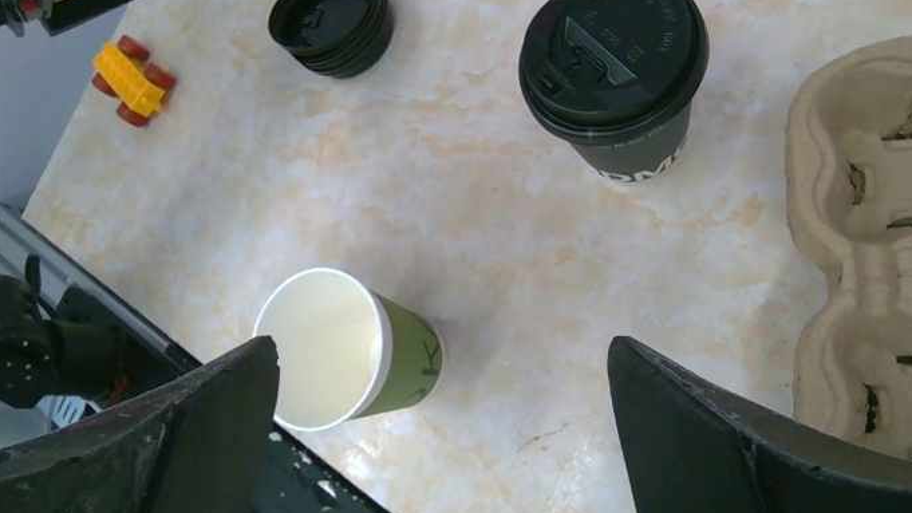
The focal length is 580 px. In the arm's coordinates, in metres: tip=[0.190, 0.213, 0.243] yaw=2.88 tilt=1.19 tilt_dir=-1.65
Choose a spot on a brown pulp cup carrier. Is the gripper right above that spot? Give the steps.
Brown pulp cup carrier: pixel (905, 129)
Where the gripper would land: (603, 399)
Gap right in the picture ≈ 0.165 m
Gap up in the picture ≈ 0.123 m
Picture right, in the arm's axes = (cos(yaw), sin(yaw)) = (cos(2.88), sin(2.88)) = (-0.966, 0.259)
Picture up, in the arm's axes = (-sin(yaw), cos(yaw)) = (-0.259, -0.966)
Move = gap right × picture right + gap up × picture up = 0.165 × (-0.966, 0.259) + 0.123 × (-0.259, -0.966) = (-0.191, -0.076) m
Target = tip + move = (0.190, 0.213) + (-0.191, -0.076) = (-0.001, 0.137) m
Distance to move = √((-0.191)² + (-0.076)²) = 0.206 m
Lined up (within 0.02 m)? 0.206 ≥ 0.02, so no
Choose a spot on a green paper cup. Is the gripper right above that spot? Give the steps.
Green paper cup: pixel (356, 343)
Where the gripper would land: (603, 399)
Gap right in the picture ≈ -0.147 m
Gap up in the picture ≈ 0.034 m
Picture right, in the arm's axes = (cos(yaw), sin(yaw)) = (cos(2.88), sin(2.88)) = (-0.966, 0.259)
Picture up, in the arm's axes = (-sin(yaw), cos(yaw)) = (-0.259, -0.966)
Move = gap right × picture right + gap up × picture up = -0.147 × (-0.966, 0.259) + 0.034 × (-0.259, -0.966) = (0.133, -0.071) m
Target = tip + move = (0.190, 0.213) + (0.133, -0.071) = (0.323, 0.142) m
Distance to move = √(0.133² + (-0.071)²) = 0.151 m
Lined up (within 0.02 m)? 0.151 ≥ 0.02, so no
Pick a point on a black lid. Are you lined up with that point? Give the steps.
Black lid: pixel (614, 51)
Where the gripper would land: (603, 399)
Gap right in the picture ≈ 0.037 m
Gap up in the picture ≈ 0.152 m
Picture right, in the arm's axes = (cos(yaw), sin(yaw)) = (cos(2.88), sin(2.88)) = (-0.966, 0.259)
Picture up, in the arm's axes = (-sin(yaw), cos(yaw)) = (-0.259, -0.966)
Move = gap right × picture right + gap up × picture up = 0.037 × (-0.966, 0.259) + 0.152 × (-0.259, -0.966) = (-0.075, -0.137) m
Target = tip + move = (0.190, 0.213) + (-0.075, -0.137) = (0.115, 0.076) m
Distance to move = √((-0.075)² + (-0.137)²) = 0.156 m
Lined up (within 0.02 m)? 0.156 ≥ 0.02, so no
